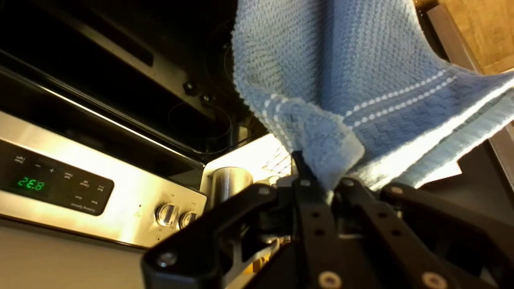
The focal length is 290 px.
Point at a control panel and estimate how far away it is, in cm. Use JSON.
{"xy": [60, 181], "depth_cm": 54.2}
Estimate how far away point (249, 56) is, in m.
0.167
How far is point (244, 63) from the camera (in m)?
0.166
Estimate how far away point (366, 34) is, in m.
0.170
